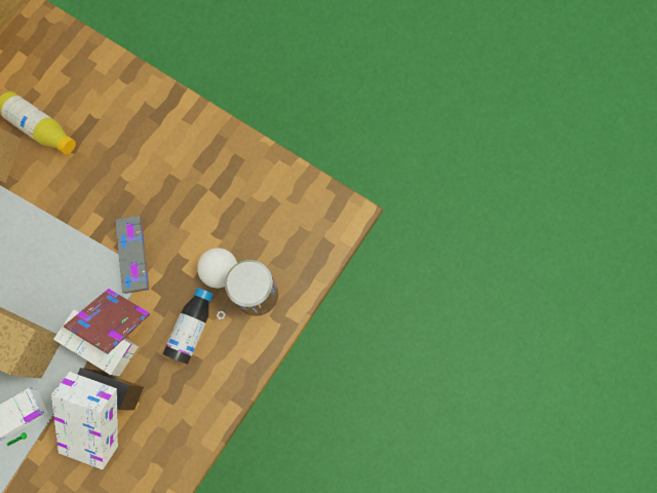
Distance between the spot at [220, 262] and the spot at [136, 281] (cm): 15.9 cm
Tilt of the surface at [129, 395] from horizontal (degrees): 89°
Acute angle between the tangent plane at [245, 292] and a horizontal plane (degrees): 0°
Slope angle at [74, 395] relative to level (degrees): 38°
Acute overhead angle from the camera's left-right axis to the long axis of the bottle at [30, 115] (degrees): 35°
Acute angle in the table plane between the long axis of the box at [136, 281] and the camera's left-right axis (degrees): 80°
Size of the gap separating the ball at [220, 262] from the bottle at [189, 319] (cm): 1.0 cm
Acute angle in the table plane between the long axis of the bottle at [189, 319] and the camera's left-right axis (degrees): 69°
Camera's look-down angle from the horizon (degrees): 76°
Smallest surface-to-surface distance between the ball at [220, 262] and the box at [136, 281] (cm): 9.2 cm
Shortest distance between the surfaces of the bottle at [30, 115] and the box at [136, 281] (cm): 15.6 cm
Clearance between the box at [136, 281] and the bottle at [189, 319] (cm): 7.3 cm
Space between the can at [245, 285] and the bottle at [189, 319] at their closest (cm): 3.4 cm
